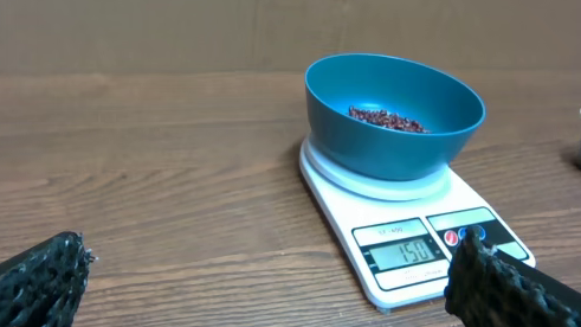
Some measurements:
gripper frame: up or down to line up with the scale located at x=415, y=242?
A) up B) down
B
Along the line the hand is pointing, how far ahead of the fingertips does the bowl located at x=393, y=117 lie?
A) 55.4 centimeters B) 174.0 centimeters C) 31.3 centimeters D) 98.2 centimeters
C
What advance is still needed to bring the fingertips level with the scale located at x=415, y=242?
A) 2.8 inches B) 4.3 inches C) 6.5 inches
C
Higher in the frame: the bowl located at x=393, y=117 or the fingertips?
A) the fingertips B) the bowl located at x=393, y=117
B
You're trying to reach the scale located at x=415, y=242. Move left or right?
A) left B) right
B
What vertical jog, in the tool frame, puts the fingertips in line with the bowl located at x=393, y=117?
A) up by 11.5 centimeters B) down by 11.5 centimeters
B
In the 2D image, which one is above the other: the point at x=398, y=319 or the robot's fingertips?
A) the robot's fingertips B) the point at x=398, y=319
A
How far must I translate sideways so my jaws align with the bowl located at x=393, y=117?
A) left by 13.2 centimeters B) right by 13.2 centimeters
B
